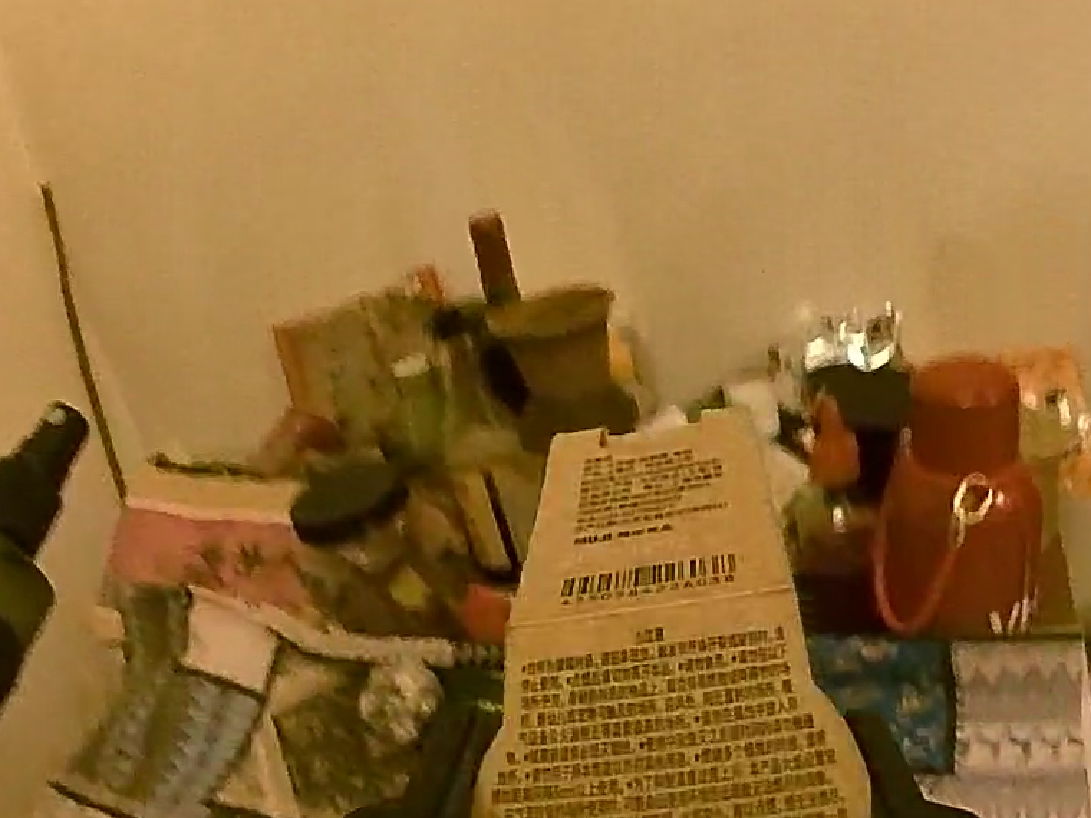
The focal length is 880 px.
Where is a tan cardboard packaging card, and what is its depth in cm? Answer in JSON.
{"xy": [672, 794], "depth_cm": 9.6}
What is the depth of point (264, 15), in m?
0.723
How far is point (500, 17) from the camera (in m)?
0.686
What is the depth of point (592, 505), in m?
0.137
